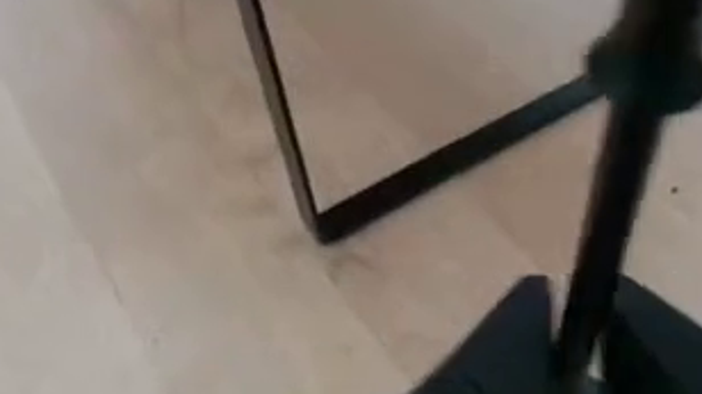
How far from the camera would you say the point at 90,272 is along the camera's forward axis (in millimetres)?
218

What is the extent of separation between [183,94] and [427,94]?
0.082 m

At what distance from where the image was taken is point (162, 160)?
0.801ft

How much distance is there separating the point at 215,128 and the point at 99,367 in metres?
0.085

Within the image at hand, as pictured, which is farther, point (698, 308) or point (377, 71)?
point (377, 71)

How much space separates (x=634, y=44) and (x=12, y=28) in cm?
27.5

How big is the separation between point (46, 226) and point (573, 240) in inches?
5.89

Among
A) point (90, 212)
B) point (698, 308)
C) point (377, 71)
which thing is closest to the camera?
point (698, 308)

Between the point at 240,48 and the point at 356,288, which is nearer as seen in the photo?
the point at 356,288

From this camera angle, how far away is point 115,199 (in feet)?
0.772

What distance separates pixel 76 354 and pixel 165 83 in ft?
0.337

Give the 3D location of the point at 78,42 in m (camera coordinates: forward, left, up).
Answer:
(0.288, 0.095, 0.056)

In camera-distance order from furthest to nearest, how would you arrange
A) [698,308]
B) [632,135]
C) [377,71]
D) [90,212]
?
[377,71] → [90,212] → [698,308] → [632,135]

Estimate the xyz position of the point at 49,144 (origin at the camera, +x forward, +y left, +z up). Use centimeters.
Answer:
(25.4, 9.2, 1.7)

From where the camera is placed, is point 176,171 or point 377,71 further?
point 377,71

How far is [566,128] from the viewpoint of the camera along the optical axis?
234 millimetres

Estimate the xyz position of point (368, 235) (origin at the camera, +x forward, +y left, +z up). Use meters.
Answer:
(0.214, -0.006, -0.011)

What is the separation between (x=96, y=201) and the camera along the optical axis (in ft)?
0.772

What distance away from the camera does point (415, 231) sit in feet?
0.701

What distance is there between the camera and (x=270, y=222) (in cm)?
22.3

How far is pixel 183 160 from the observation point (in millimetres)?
243

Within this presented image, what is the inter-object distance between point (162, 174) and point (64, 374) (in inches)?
2.61

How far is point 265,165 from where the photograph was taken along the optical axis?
0.781 feet
